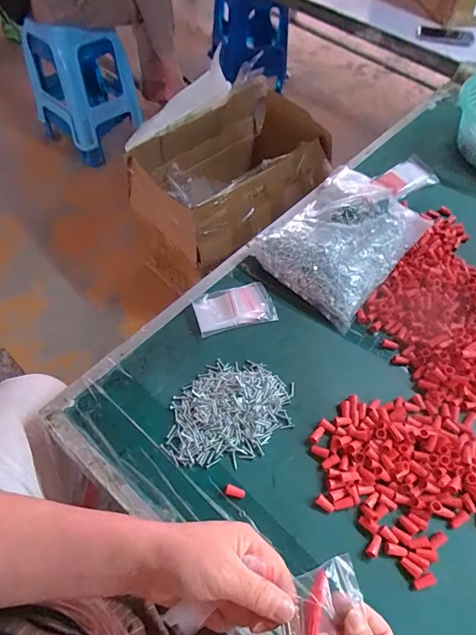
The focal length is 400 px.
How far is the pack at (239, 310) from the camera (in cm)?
60.5
